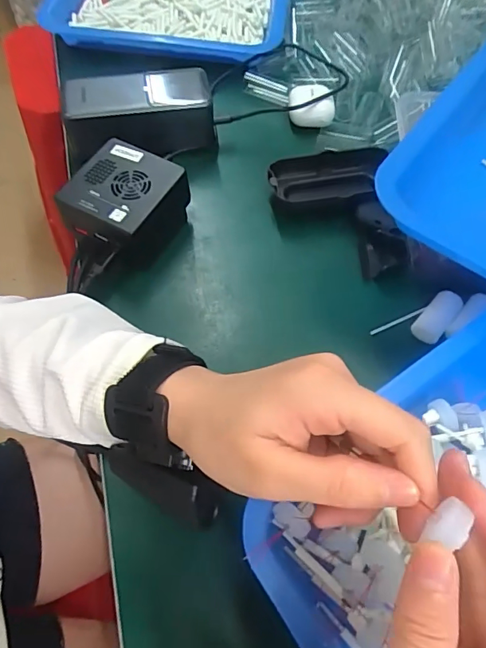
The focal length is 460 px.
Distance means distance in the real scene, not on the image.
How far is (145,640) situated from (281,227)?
31.0 cm

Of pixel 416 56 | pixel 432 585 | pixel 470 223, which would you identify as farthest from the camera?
pixel 416 56

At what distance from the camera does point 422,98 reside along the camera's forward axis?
15.12 inches

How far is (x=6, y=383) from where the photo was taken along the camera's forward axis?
27.5 cm

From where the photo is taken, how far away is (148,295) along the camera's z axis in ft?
1.169

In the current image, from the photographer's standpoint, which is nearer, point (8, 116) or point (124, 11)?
point (124, 11)

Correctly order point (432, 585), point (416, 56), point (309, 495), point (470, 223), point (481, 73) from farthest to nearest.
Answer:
point (416, 56)
point (481, 73)
point (470, 223)
point (309, 495)
point (432, 585)

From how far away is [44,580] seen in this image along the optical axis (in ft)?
1.529

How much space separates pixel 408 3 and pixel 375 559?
1.908 feet

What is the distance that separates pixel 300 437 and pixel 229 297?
0.191 meters

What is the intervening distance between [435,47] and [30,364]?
49.3 centimetres

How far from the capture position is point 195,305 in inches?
13.94

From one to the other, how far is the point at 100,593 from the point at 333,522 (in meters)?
0.424

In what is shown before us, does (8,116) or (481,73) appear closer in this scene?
(481,73)

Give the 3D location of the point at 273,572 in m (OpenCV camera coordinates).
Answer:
(0.015, 0.123, 0.228)

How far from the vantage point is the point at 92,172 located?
0.349 m

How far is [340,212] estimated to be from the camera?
395mm

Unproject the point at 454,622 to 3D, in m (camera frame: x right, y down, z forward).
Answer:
(0.068, 0.096, 0.147)

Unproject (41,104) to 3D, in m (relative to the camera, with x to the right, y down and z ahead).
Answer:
(-0.362, -0.395, 0.825)

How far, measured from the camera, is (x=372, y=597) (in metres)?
0.224

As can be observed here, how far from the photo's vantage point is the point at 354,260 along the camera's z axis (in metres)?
0.378

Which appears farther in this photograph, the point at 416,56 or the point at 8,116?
the point at 8,116

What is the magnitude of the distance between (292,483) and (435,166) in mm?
242
